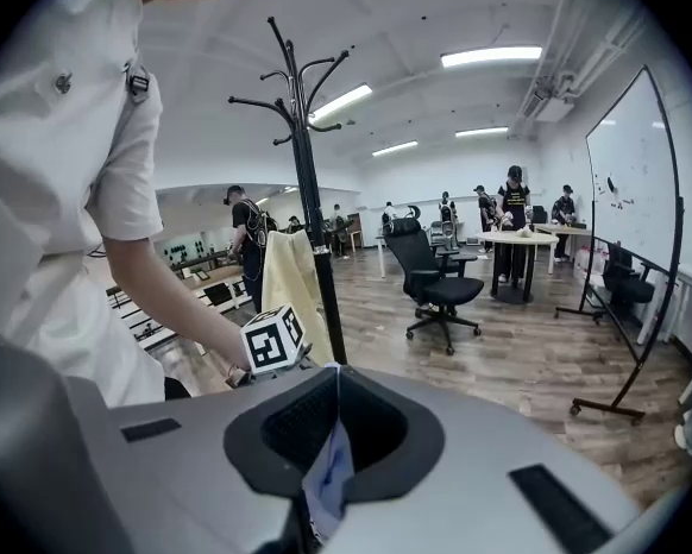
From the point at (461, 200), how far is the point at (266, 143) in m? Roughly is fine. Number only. 5.3
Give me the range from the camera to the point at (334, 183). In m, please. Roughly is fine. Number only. 5.0
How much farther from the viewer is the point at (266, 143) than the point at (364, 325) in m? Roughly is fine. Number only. 1.2
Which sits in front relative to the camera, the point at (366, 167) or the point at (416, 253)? point at (416, 253)
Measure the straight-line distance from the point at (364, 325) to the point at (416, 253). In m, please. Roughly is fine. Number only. 0.9
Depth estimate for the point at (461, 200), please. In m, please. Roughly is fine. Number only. 4.6
